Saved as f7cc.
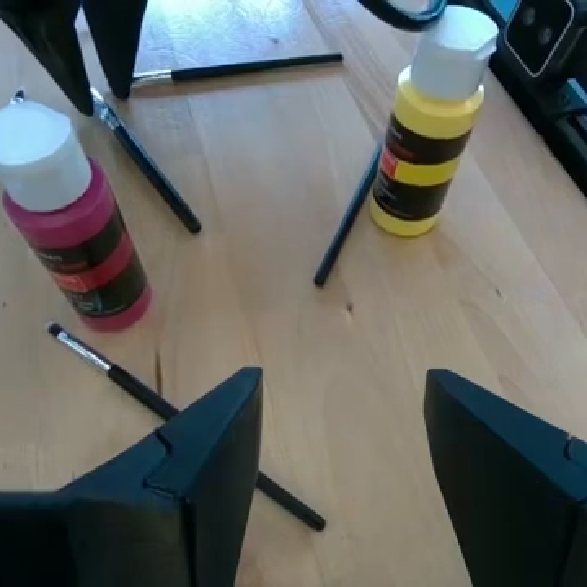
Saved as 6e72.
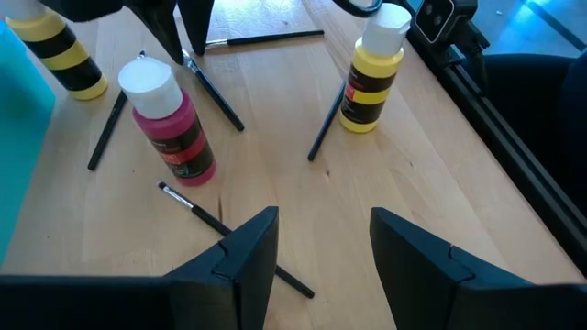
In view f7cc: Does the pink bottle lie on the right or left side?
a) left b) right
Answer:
a)
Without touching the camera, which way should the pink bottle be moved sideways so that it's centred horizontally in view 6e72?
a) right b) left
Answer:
a)
